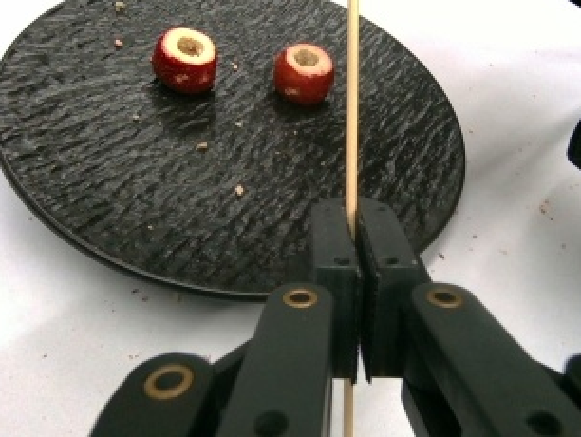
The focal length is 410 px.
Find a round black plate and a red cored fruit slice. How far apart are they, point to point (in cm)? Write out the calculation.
Round black plate: pixel (97, 135), depth: about 16.6 cm
Red cored fruit slice: pixel (183, 56), depth: about 18.5 cm
Gap in the image plane: about 4.9 cm
Depth gap = 18.5 - 16.6 = 1.9 cm
Straight-line distance = sqrt(gap in the image plane^2 + depth gap^2) = sqrt(4.9^2 + 1.9^2) = 5.3 cm
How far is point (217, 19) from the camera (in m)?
0.233
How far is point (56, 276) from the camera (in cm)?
14.4
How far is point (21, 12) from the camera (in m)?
0.221
